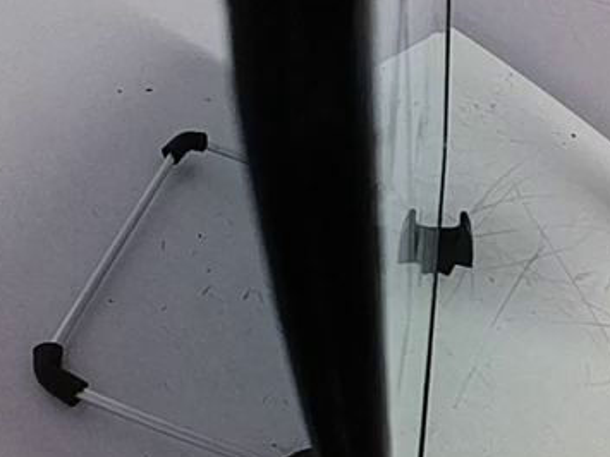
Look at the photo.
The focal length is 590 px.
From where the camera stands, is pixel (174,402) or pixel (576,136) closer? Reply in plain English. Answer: Checking pixel (174,402) against pixel (576,136), the one with less depth is pixel (174,402).
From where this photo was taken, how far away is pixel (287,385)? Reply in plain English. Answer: The distance between the lens and pixel (287,385) is 23.9cm.
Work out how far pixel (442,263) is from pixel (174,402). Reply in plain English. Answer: The estimated distance from pixel (174,402) to pixel (442,263) is 17.7cm.
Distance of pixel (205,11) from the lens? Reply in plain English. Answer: From the look of it, pixel (205,11) is 43.7cm from the camera.
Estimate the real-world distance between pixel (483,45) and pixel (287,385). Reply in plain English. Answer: In the real scene, pixel (483,45) and pixel (287,385) are separated by 54.0cm, point to point.
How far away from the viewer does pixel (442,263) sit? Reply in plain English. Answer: From where the picture was taken, pixel (442,263) is about 32.7cm away.
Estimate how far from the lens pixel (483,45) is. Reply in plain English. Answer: The depth at pixel (483,45) is 64.6cm.
